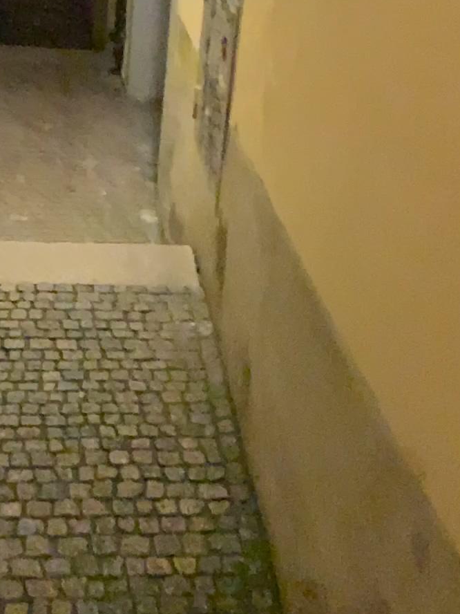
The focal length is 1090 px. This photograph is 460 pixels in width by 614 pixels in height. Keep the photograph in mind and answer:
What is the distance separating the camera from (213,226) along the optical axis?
151 inches

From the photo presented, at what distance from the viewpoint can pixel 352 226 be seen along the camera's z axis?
2.08 metres

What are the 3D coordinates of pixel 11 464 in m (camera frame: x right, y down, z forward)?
(-0.61, 0.44, 3.00)

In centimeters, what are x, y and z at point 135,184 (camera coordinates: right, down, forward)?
(-43, -55, 490)

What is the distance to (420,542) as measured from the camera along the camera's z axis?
67.2 inches

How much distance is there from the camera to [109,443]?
3.13m

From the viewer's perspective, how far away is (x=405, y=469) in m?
1.78

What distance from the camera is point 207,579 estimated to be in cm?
270

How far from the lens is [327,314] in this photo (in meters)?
2.23

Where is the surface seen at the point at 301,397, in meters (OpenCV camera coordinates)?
(0.16, 0.20, 2.42)

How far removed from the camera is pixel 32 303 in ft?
12.4

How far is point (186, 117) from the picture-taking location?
4.30 m
